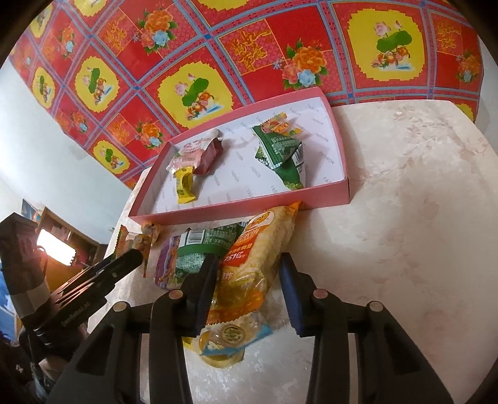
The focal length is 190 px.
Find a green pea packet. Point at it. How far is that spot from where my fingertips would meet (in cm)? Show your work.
Where the fingertips would meet: pixel (250, 261), depth ≈ 12.9 cm
Green pea packet: pixel (279, 152), depth ≈ 14.9 cm
Forward = object depth - fingertip depth = 14.9 - 12.9 = 2.0 cm
Right of the fingertips ≈ 2.3 cm
Down from the fingertips ≈ -8.2 cm
Total distance = sqrt(forward^2 + right^2 + down^2) = sqrt(2.0^2 + 2.3^2 + (-8.2)^2) = 8.7 cm
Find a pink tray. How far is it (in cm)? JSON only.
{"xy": [332, 194], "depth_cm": 13.7}
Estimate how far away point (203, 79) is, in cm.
22.6
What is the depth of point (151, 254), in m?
0.225
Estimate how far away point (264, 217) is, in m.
0.132
